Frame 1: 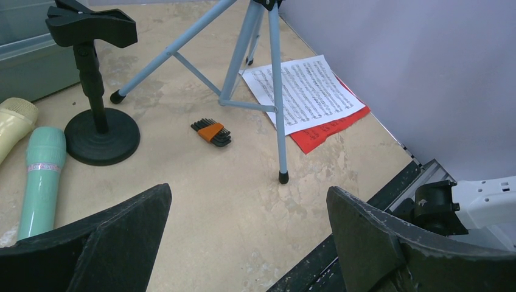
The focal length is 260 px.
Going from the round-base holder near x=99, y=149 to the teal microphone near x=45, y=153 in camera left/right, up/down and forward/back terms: 4 cm to the left, 1 cm down and 5 cm back.
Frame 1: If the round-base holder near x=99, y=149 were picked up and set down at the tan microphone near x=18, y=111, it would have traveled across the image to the left.
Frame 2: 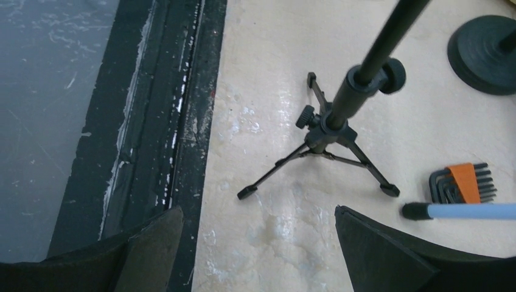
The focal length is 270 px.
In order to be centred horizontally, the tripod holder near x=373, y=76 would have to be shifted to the left.
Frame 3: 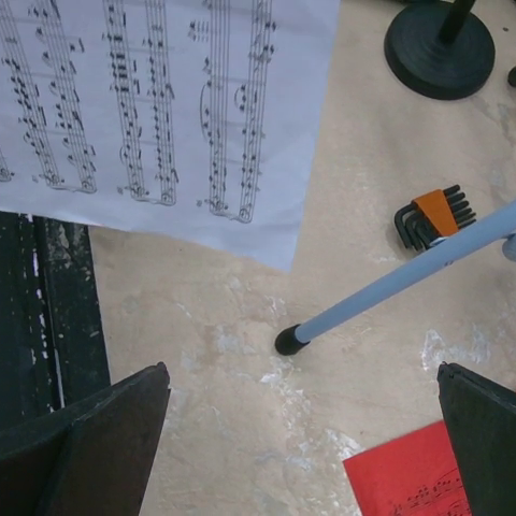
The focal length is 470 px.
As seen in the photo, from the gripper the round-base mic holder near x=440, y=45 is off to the right.
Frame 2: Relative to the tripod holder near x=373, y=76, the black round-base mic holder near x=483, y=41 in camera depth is farther.
